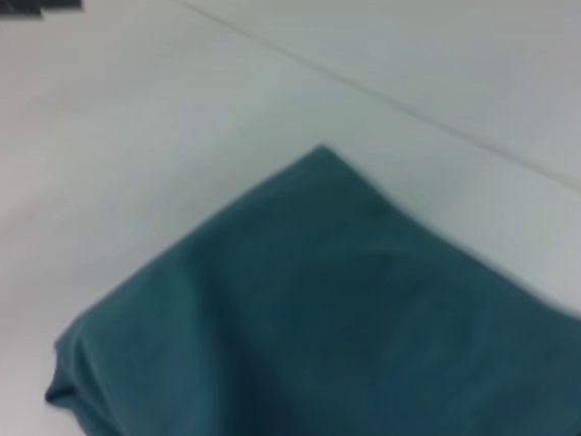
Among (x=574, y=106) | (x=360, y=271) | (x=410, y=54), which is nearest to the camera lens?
(x=360, y=271)

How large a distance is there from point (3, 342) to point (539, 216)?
0.341 m

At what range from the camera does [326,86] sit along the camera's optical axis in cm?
50.5

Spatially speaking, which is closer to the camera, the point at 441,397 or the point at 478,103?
the point at 441,397

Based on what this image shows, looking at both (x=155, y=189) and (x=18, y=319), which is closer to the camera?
(x=18, y=319)

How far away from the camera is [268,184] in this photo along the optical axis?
426 mm

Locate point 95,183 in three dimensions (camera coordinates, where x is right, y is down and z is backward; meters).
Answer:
(-0.146, -0.026, -0.473)

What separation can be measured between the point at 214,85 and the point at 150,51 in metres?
0.090

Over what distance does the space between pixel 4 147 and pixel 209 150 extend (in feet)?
0.580

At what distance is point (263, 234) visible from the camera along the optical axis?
39.0 centimetres

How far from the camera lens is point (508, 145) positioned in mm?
429

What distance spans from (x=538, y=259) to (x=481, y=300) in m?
0.056

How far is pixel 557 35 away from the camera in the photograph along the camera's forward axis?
499mm

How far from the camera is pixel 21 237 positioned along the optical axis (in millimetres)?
447

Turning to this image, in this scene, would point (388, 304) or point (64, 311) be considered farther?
point (64, 311)

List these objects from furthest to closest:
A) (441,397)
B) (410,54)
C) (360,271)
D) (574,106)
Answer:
(410,54)
(574,106)
(360,271)
(441,397)

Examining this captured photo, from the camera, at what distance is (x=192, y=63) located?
1.821 feet

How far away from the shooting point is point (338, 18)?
1.856 feet

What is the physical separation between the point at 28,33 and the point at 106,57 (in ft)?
0.369

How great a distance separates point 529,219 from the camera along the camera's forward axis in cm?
38.5

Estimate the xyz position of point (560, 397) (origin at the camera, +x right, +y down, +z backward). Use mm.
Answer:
(127, 85, -291)

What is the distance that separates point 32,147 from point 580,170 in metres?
0.414

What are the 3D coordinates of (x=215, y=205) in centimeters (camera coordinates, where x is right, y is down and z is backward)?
(-5.3, -0.9, -43.6)
